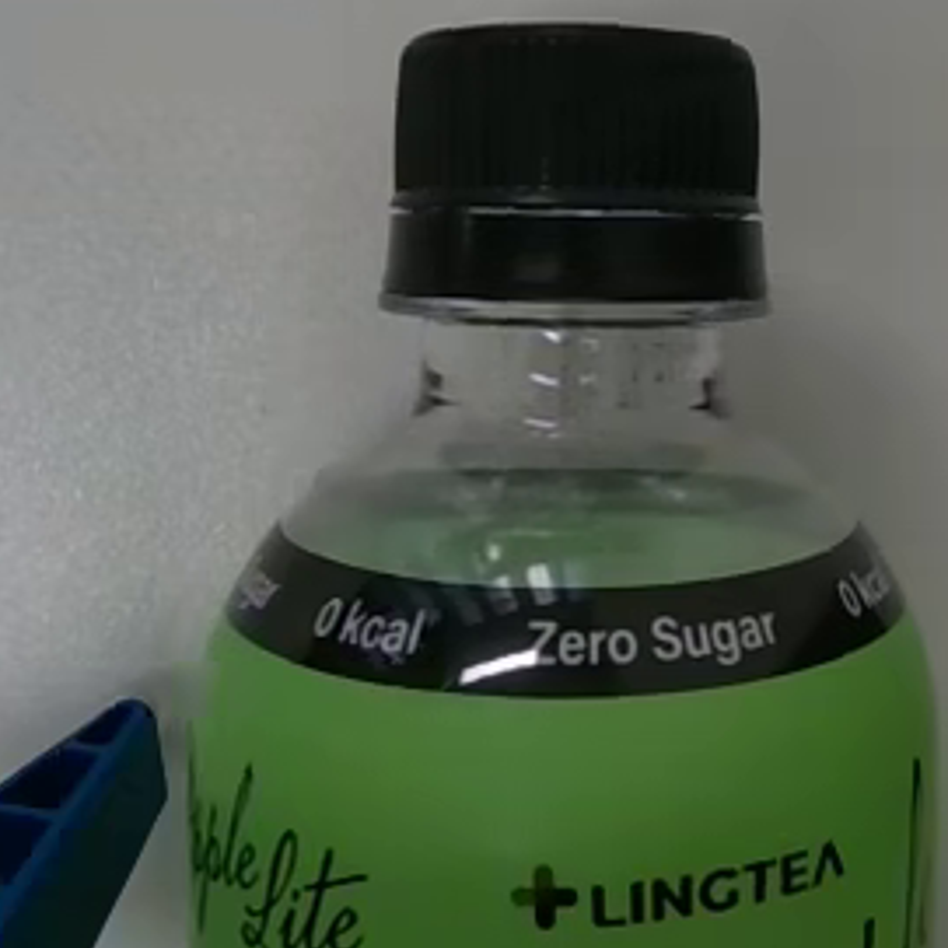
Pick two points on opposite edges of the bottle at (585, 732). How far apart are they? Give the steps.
Real size ≈ 5.7 cm
Opposite edges: (194, 732), (932, 732)
Size in pixels = 932 − 194 = 738 px
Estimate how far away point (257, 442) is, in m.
0.145
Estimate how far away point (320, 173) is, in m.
0.144
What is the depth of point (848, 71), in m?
0.154
